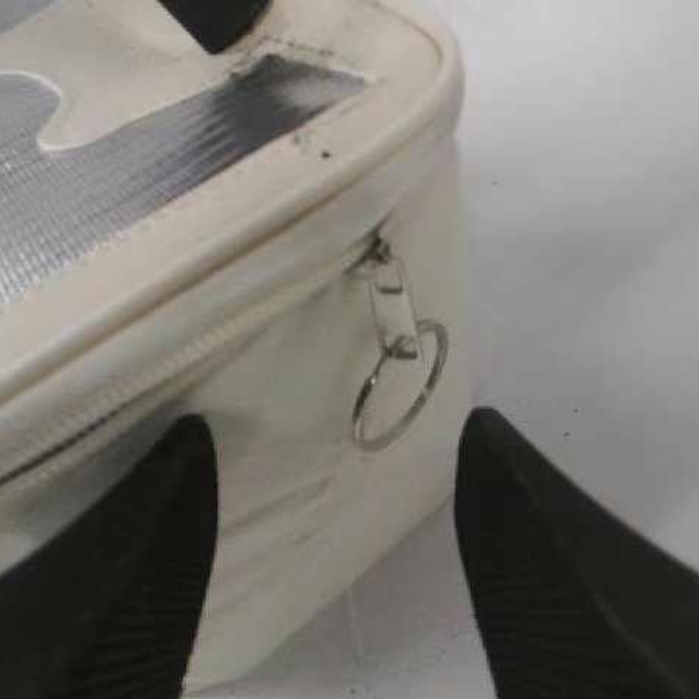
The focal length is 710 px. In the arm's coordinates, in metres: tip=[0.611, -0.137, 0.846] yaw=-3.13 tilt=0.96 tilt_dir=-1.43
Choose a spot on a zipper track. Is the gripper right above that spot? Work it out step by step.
Zipper track: at (168, 366)
Where the gripper would land: (395, 586)
Gap right in the image ≈ -0.020 m
Gap up in the image ≈ 0.008 m
Image right, in the arm's axes = (cos(yaw), sin(yaw)) = (cos(-3.13), sin(-3.13)) = (-1.000, -0.012)
Image up, in the arm's axes = (-sin(yaw), cos(yaw)) = (0.012, -1.000)
Move = gap right × image right + gap up × image up = -0.020 × (-1.000, -0.012) + 0.008 × (0.012, -1.000) = (0.020, -0.008) m
Target = tip + move = (0.611, -0.137) + (0.020, -0.008) = (0.631, -0.145) m
Length of the move = √(0.020² + (-0.008)²) = 0.022 m
Lined up (within 0.02 m)? 0.022 ≥ 0.02, so no
